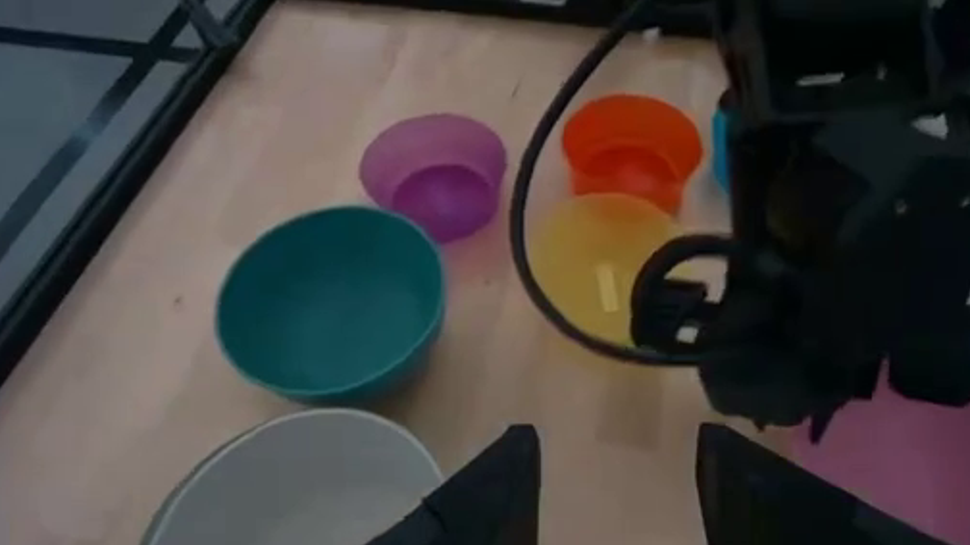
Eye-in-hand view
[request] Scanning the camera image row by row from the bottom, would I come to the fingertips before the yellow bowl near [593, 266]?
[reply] yes
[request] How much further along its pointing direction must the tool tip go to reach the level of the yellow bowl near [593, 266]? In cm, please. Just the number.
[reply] 39.1
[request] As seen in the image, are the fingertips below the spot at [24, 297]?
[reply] yes
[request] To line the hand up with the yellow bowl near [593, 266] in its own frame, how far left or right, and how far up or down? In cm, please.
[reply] right by 0.9 / down by 5.4
